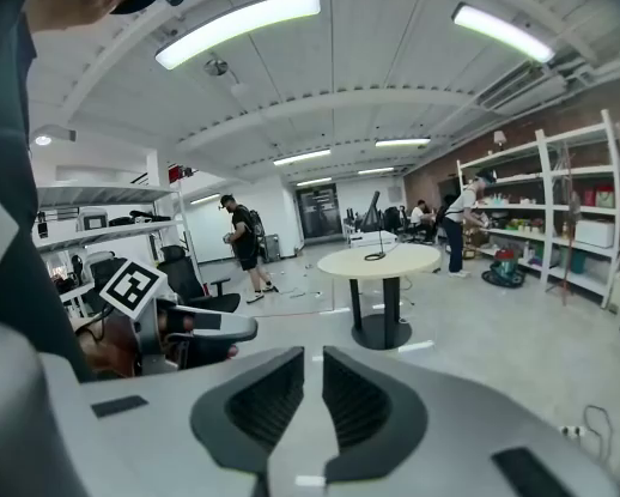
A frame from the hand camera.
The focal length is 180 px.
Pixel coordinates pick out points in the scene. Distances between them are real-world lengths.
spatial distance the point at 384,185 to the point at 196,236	6.44 m
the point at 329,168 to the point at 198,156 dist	3.78 m
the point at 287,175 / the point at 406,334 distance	5.46 m
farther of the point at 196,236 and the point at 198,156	the point at 196,236
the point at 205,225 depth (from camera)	5.31 m
